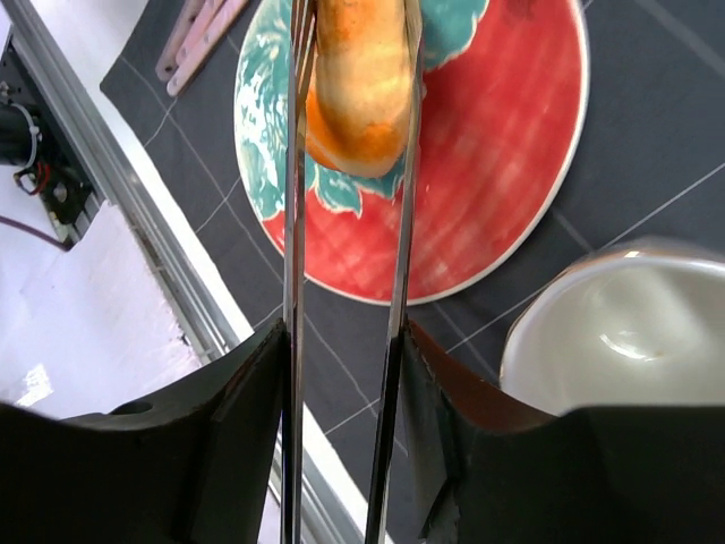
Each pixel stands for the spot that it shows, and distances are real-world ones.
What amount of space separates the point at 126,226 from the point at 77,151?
107 millimetres

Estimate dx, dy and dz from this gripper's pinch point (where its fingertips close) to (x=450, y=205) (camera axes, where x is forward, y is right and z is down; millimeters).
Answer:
(99, 55, -57)

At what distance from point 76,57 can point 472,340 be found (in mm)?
460

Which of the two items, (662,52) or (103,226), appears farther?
(103,226)

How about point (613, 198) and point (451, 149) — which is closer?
point (613, 198)

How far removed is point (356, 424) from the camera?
31.8cm

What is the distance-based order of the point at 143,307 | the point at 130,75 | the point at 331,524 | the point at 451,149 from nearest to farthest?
the point at 451,149 < the point at 331,524 < the point at 130,75 < the point at 143,307

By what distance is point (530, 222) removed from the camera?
214 mm

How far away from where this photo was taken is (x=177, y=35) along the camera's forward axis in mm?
341

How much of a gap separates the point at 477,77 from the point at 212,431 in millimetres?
220

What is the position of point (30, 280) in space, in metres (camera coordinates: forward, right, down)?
(0.558, -0.424, 0.002)

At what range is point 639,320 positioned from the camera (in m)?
0.21

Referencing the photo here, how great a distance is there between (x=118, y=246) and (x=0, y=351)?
1.227 ft

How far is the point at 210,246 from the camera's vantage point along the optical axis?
36.7cm

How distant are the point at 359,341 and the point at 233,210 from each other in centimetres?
14.4

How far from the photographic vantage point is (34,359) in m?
0.59

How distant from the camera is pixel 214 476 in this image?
75 millimetres

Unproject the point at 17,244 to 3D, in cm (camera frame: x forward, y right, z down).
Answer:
(56.0, -44.1, -4.4)

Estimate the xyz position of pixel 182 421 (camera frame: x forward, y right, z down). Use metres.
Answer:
(0.065, -0.026, 0.021)

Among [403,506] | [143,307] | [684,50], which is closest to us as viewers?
[684,50]

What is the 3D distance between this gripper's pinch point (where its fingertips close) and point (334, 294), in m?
0.16

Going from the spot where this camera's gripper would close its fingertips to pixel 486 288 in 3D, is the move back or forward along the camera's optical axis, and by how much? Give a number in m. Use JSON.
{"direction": "forward", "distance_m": 0.104}

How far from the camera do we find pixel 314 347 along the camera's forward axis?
326 millimetres

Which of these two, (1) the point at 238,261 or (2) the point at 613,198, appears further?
(1) the point at 238,261

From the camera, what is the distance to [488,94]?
228 millimetres

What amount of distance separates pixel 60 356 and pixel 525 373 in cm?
58.9

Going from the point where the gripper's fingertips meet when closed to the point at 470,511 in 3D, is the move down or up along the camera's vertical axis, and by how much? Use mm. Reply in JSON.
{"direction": "down", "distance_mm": 17}
